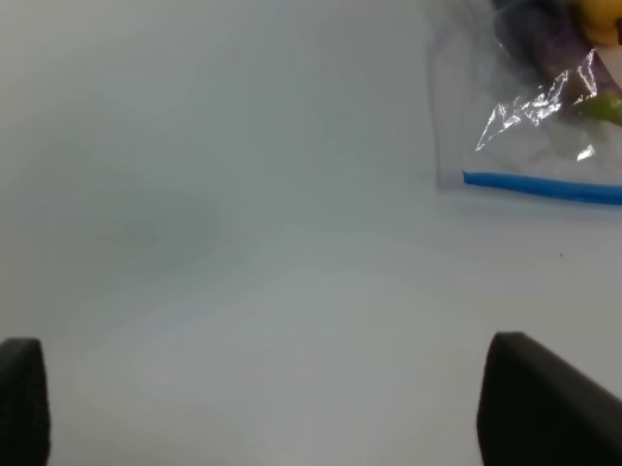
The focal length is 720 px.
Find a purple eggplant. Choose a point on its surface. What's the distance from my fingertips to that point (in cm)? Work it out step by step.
Where the fingertips would meet: at (267, 385), depth ≈ 12.4 cm
Purple eggplant: at (535, 21), depth ≈ 52.6 cm
Forward = object depth − fingertip depth = 52.6 − 12.4 = 40.2 cm
Right of the fingertips ≈ 20.4 cm
Down from the fingertips ≈ -16.6 cm
Distance = √(forward² + right² + down²) = √(40.2² + 20.4² + (-16.6)²) = 48.0 cm
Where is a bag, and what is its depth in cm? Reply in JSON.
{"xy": [541, 80], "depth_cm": 50.2}
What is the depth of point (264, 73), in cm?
49.4
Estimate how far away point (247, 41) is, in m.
0.51
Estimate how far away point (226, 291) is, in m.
0.39
